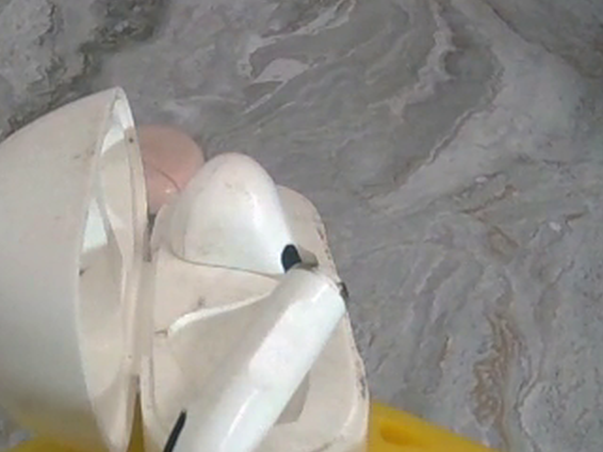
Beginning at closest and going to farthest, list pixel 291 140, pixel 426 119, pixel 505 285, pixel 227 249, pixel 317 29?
pixel 227 249
pixel 505 285
pixel 291 140
pixel 426 119
pixel 317 29

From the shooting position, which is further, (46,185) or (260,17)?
(260,17)

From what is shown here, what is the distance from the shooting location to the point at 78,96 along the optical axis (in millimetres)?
388

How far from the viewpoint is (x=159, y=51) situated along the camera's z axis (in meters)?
0.425

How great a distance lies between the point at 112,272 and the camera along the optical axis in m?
0.067

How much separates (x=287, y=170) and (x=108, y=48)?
14.5cm

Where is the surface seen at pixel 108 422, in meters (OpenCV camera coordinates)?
(-0.015, 0.016, 0.059)

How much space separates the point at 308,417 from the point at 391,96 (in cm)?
36.7

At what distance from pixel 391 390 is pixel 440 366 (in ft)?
0.077

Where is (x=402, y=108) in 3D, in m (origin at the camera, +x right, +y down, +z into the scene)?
(0.055, -0.065, 0.409)

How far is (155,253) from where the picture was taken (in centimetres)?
7.8

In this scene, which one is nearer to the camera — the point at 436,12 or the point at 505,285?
the point at 505,285

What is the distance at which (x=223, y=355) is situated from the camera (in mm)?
68

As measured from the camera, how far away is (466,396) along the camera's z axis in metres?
0.284

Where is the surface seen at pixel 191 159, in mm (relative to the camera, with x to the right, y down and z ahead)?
(-50, -31, 333)

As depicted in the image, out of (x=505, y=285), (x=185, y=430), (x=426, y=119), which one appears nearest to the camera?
(x=185, y=430)

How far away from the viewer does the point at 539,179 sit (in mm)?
377

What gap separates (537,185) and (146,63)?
0.222 m

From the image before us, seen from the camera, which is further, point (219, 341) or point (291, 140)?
point (291, 140)

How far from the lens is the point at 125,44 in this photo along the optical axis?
42.8 centimetres

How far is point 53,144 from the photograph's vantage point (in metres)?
0.068
